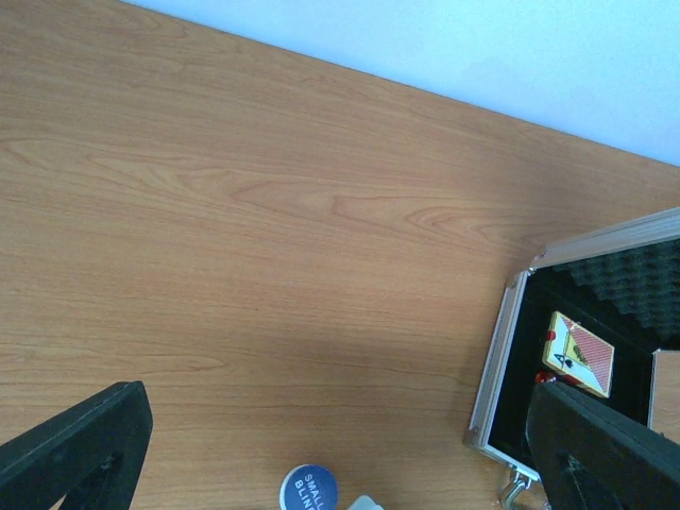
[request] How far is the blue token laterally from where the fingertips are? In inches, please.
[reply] Left: 1 inch.
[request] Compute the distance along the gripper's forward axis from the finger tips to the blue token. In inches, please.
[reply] Roughly 6 inches.
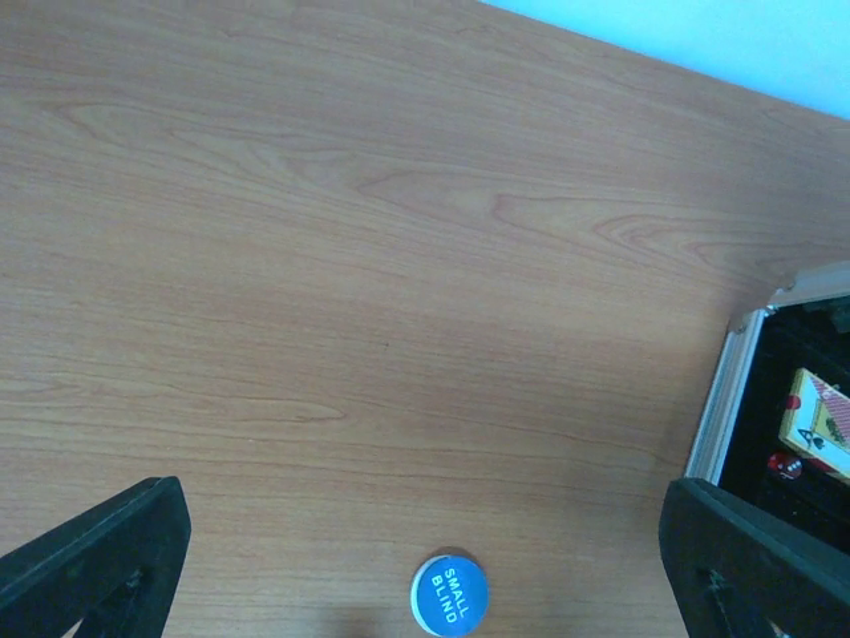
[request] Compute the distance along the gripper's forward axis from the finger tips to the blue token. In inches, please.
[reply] Roughly 6 inches.
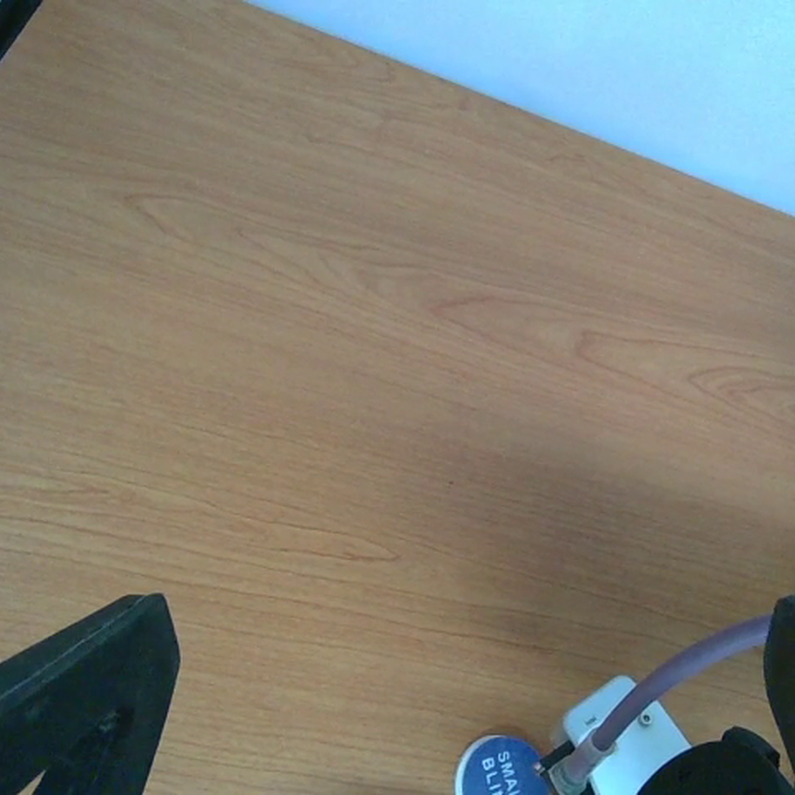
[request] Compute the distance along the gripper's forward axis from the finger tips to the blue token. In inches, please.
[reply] Roughly 6 inches.
